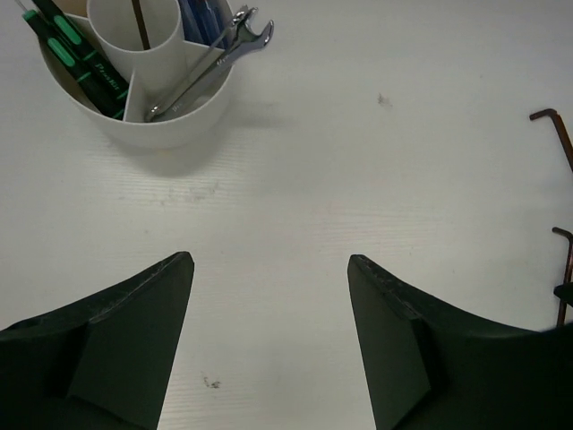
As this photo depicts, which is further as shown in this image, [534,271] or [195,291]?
[534,271]

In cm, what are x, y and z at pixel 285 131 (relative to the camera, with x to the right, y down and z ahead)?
(0.2, -9.6, 37.7)

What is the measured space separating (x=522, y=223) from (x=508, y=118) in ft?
0.432

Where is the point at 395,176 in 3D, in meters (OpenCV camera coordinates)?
(0.127, -0.049, 0.396)

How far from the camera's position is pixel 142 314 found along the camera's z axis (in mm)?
99

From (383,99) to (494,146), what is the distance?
153 millimetres

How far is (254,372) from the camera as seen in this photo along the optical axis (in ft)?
1.144

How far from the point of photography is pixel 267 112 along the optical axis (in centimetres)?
37.5

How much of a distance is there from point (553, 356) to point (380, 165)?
36.8 centimetres

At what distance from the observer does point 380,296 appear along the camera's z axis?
0.104 metres

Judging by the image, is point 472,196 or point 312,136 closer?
point 312,136

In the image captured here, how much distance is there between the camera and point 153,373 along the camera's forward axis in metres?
0.107

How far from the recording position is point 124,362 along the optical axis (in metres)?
0.088

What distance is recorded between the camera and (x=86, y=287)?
32.7cm

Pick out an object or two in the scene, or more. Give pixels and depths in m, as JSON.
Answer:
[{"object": "white cup", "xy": [174, 125], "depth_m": 0.274}]

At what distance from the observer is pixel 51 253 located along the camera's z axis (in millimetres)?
324

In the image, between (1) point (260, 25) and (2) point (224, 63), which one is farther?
(1) point (260, 25)

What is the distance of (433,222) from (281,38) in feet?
0.882
